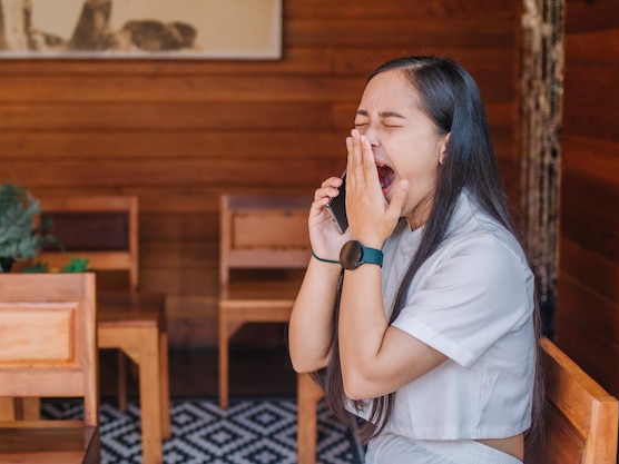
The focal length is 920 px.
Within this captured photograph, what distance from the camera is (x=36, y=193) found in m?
4.16

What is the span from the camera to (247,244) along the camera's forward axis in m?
3.72

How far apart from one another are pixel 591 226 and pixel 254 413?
1.41m

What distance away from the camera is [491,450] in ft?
4.61

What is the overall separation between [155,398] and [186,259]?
1.54 metres

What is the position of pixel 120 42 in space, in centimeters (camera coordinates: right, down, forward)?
(-82, -82, 401)

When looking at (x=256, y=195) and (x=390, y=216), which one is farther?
(x=256, y=195)

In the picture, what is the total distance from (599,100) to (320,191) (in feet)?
5.30

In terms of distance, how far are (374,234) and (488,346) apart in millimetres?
233

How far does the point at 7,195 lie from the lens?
8.81 feet

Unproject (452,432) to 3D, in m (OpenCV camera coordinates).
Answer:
(0.21, 0.30, 1.37)

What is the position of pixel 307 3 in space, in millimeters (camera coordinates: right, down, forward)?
(-7, -1009, 4082)

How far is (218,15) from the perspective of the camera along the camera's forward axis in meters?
4.01

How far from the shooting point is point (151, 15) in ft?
13.1

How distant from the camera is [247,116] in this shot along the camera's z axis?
4.15 metres

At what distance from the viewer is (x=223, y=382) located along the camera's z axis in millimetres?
3524

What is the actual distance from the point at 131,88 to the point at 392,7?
1212mm

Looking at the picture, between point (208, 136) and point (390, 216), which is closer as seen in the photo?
point (390, 216)

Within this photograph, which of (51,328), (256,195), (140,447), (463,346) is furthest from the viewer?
(256,195)

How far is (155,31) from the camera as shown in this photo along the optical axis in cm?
401

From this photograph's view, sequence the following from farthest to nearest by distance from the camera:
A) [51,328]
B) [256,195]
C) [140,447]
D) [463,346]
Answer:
[256,195], [140,447], [51,328], [463,346]

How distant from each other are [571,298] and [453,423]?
1.97 meters

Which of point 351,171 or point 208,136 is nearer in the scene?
point 351,171
